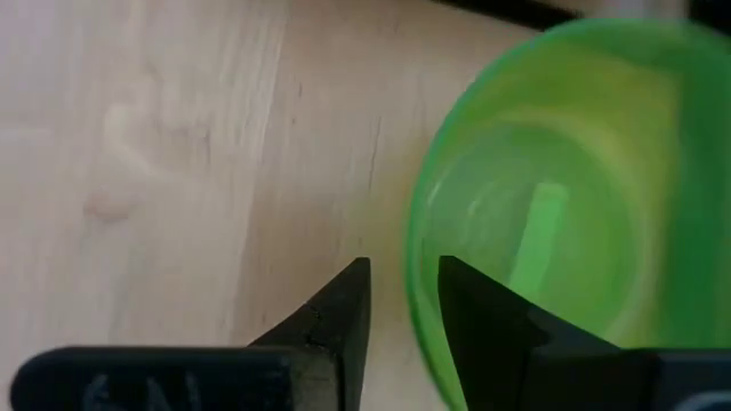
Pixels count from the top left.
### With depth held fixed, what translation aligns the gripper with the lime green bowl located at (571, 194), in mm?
right: 63, up: 14

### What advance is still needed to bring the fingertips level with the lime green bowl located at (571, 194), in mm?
31

